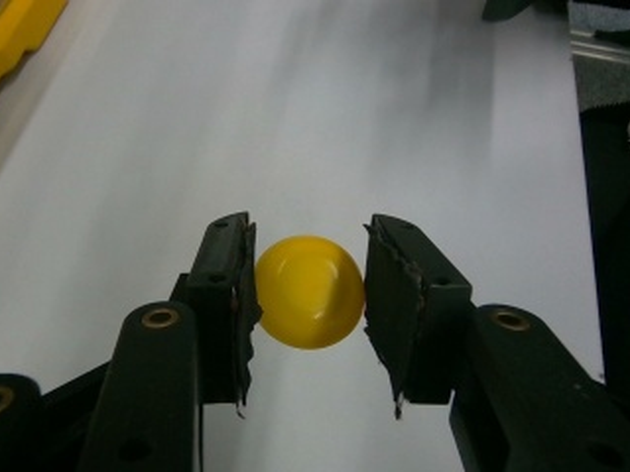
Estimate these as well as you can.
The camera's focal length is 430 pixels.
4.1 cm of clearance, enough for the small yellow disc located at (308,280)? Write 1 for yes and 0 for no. 1
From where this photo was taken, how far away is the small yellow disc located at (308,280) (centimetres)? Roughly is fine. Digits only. 9
